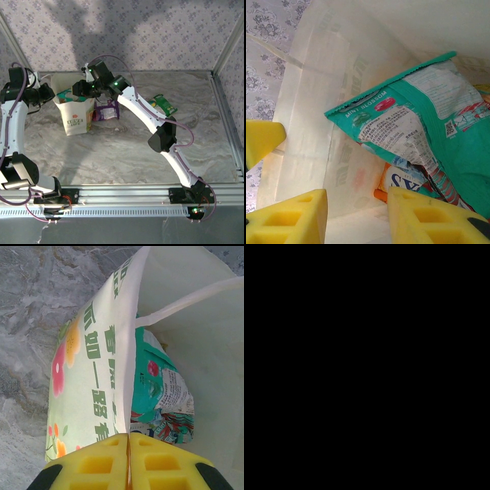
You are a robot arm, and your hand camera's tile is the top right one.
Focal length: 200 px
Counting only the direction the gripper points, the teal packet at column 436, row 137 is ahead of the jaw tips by 6 centimeters.
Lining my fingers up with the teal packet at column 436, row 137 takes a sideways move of 6 centimeters right.
